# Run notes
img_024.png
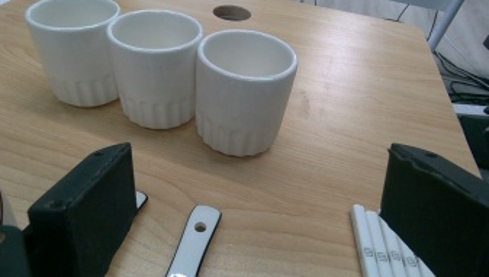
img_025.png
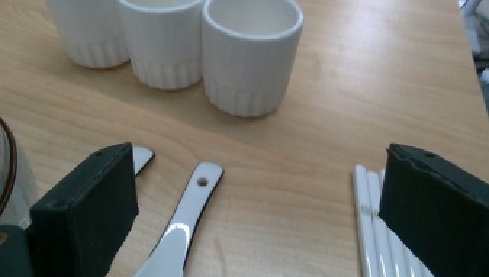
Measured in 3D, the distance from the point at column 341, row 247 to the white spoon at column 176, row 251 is 9.0 cm.
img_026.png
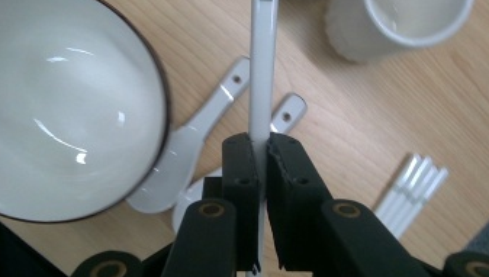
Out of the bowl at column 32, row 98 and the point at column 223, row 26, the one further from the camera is the point at column 223, row 26.
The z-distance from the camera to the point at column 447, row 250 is 26.3 cm.
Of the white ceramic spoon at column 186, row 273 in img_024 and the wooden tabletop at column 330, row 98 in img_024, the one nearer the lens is the white ceramic spoon.
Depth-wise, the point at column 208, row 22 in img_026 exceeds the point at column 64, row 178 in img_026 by 5.6 cm.
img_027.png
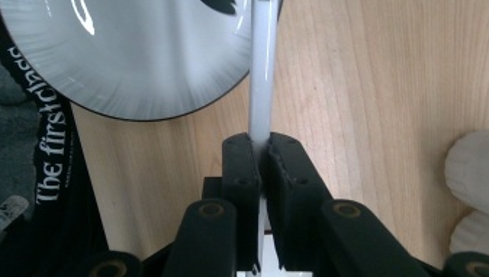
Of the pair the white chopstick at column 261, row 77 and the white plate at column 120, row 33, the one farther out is the white plate.
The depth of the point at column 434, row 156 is 25.5 cm.
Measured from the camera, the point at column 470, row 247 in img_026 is 96.1 cm away.
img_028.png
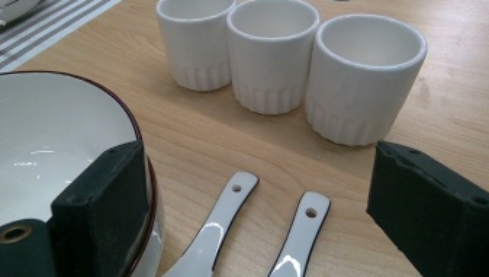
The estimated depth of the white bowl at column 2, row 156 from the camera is 15.3 cm.
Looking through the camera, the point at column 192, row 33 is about 22.5 cm away.
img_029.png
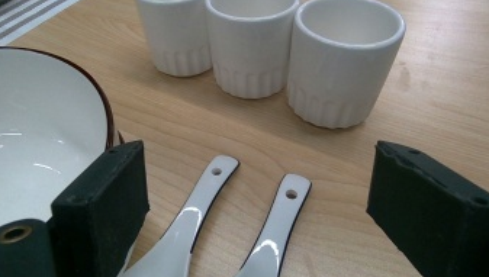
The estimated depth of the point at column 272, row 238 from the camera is 16.0 cm.
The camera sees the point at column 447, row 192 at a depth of 6.8 cm.
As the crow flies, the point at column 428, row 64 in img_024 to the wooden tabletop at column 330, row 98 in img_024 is 15.9 cm.
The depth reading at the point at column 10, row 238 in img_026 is 28.0 cm.
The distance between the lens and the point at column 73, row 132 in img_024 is 22.4 cm.
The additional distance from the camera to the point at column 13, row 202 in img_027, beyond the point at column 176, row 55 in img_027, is 4.7 cm.
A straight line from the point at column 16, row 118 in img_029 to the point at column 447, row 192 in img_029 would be 17.6 cm long.
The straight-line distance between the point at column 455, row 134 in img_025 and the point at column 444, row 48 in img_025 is 11.8 cm.
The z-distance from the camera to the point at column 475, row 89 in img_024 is 155.4 cm.
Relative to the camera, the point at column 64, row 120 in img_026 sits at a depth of 18.9 cm.
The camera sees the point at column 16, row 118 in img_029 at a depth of 14.9 cm.
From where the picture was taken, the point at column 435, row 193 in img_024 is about 7.8 cm away.
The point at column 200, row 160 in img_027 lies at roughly 24.4 cm from the camera.
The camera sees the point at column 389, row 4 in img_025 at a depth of 36.4 cm.
